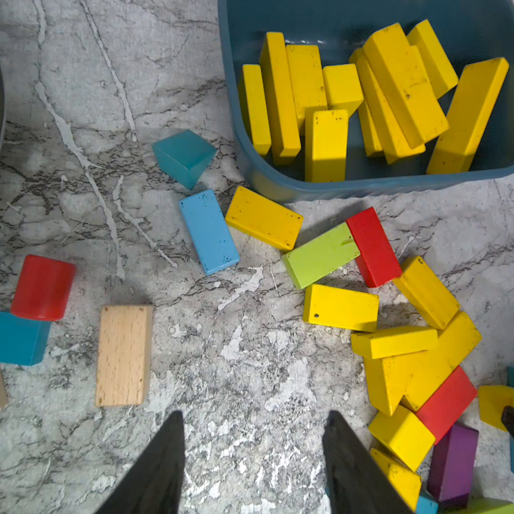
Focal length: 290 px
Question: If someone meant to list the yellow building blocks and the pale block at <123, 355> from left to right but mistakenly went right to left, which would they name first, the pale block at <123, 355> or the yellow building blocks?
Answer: The yellow building blocks.

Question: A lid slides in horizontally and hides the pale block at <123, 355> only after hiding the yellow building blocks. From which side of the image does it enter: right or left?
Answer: Right.

